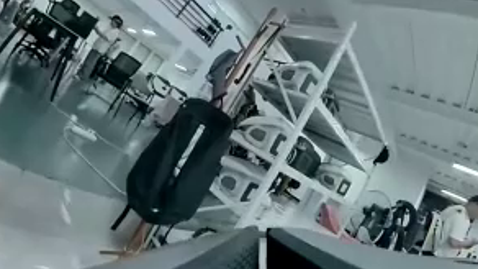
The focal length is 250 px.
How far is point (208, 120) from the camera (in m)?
1.14
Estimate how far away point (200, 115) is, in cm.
113.0
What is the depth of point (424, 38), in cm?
232.4
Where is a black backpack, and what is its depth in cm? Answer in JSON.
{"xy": [175, 161], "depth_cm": 102.3}
